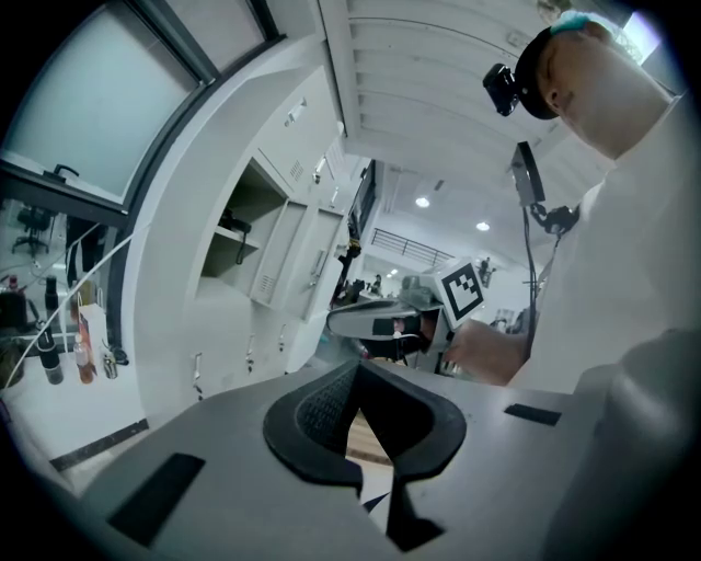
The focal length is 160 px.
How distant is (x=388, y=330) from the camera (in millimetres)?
176

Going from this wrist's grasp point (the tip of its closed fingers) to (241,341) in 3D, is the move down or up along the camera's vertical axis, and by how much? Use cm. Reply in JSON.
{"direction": "down", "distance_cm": 19.8}

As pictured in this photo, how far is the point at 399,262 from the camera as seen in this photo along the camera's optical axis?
6.17 metres

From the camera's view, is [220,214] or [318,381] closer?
[318,381]

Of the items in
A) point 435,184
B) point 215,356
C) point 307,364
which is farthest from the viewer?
point 435,184

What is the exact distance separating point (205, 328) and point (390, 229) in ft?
20.91

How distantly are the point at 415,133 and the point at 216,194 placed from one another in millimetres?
2079

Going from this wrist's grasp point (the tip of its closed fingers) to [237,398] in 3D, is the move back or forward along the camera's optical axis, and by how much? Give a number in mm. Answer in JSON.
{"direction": "back", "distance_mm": 55}

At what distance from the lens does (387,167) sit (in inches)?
174.69

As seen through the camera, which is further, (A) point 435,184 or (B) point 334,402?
(A) point 435,184

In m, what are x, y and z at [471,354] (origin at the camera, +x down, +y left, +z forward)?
(0.104, -0.166, 0.191)

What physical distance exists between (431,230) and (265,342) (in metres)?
6.48

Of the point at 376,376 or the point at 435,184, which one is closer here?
the point at 376,376

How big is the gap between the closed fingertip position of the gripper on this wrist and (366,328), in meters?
0.07

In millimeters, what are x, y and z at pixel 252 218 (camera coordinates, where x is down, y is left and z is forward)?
(-267, 435, 631)

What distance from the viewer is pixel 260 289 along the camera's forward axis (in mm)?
587

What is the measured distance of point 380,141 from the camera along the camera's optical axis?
5.406 feet

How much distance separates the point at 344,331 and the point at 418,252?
6.51m

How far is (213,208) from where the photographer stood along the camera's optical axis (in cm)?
31.8

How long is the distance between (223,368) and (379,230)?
623.8cm

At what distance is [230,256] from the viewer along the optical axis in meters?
0.63

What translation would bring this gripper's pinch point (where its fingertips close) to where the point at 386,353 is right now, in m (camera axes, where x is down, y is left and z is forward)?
(0.047, -0.038, 0.103)

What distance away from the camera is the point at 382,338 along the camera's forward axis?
17.7cm

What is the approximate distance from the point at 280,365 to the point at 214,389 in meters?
0.63

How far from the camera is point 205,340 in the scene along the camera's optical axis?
15.62 inches

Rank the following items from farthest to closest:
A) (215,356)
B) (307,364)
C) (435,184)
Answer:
(435,184), (307,364), (215,356)

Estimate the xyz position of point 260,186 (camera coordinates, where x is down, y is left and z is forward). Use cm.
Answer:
(-40.1, 39.8, 60.3)
